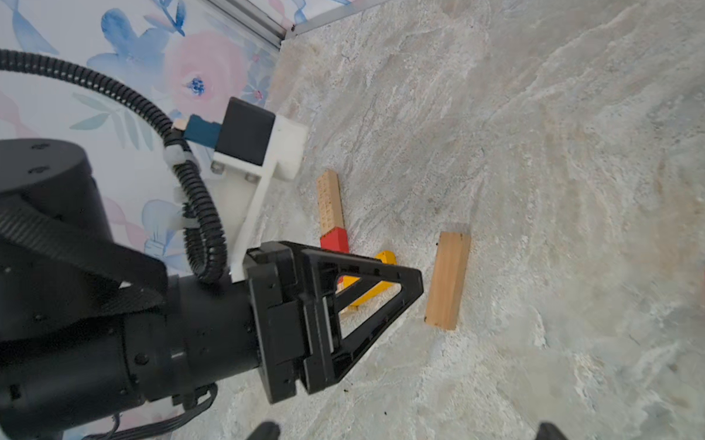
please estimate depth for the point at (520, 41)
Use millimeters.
336 mm
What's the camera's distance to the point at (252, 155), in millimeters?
225 mm
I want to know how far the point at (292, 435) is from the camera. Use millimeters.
429 mm
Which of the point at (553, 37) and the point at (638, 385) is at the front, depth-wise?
the point at (638, 385)
